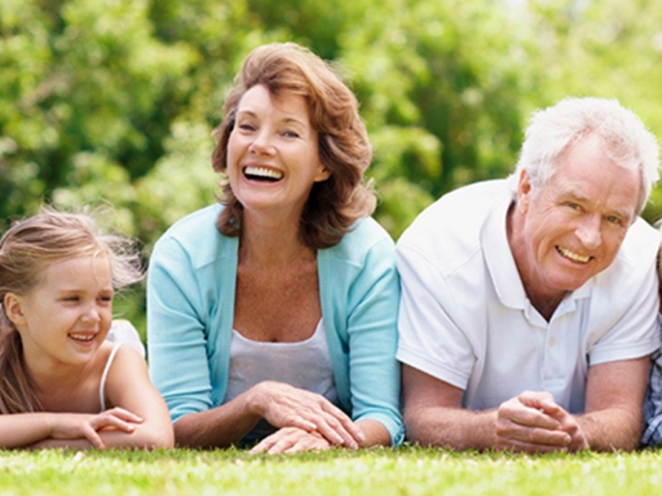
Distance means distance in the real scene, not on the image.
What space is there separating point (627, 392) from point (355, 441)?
1.23 m

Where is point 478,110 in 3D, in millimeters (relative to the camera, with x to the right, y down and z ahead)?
(2243, -2097, 20103)

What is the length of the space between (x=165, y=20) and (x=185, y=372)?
43.8 ft

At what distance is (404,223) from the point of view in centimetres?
1817

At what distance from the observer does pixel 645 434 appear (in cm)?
601

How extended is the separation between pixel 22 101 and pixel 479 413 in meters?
11.7

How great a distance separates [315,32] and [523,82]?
3.28 m

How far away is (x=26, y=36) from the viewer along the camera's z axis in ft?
53.0

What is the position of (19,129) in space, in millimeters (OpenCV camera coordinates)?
(-3743, -1421, 15938)

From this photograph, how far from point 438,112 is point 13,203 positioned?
273 inches

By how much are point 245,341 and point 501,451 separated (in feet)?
4.44

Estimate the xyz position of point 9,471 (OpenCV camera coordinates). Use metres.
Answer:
(-1.13, 0.79, 4.66)

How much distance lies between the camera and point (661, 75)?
99.4 ft

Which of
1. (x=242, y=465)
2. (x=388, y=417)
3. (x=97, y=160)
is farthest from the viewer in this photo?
(x=97, y=160)

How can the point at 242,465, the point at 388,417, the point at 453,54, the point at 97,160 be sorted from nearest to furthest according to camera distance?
the point at 242,465 < the point at 388,417 < the point at 97,160 < the point at 453,54

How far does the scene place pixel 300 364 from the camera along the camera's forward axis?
6195 mm

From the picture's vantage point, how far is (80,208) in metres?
6.51

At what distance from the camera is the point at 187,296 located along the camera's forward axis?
240 inches

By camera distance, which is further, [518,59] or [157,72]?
[518,59]

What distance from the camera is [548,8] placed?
84.0 ft

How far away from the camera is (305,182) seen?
603cm

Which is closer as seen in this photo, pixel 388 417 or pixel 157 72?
pixel 388 417

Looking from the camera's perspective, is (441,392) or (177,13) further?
(177,13)
